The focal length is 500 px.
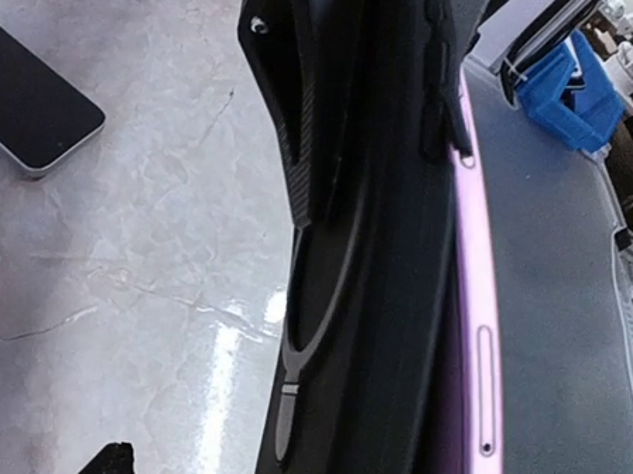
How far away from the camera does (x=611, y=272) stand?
614mm

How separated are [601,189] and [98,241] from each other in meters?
0.77

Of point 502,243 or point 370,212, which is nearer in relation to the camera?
point 370,212

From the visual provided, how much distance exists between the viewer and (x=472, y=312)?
0.07 meters

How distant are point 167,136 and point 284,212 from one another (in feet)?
0.32

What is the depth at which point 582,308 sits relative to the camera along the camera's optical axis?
1.707 feet

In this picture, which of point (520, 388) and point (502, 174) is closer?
point (520, 388)

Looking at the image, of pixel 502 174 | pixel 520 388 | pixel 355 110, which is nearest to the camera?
pixel 355 110

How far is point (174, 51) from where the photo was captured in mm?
373

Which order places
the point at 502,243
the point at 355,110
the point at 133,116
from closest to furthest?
the point at 355,110 → the point at 133,116 → the point at 502,243

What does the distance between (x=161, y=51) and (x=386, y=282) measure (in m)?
0.36

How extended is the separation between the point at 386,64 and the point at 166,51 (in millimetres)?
334

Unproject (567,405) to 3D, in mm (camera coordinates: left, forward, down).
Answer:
(-245, 426, 164)

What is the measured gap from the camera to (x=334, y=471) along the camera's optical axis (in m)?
0.06

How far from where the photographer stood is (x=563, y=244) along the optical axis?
56.2 centimetres

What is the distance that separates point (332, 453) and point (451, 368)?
0.066ft

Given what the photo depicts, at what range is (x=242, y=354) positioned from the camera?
0.28 metres

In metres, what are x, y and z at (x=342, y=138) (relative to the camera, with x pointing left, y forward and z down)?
(-0.005, 0.099, -0.020)

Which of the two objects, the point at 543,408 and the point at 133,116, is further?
the point at 543,408

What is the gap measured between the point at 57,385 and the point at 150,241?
0.339 feet

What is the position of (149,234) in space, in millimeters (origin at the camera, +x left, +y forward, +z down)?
(100, 287, -1)

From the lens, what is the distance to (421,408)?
65 mm

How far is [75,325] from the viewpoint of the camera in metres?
0.24
